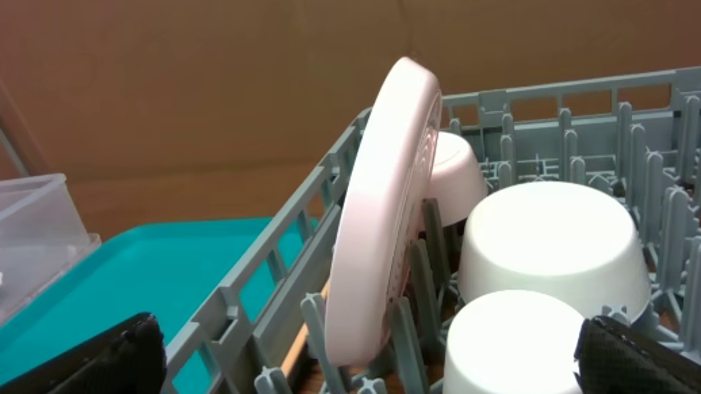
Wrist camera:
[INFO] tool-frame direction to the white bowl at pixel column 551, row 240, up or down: down
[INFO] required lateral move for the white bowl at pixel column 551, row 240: right
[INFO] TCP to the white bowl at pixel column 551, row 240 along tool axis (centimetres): 13.9
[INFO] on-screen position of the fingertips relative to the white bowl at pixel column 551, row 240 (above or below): below
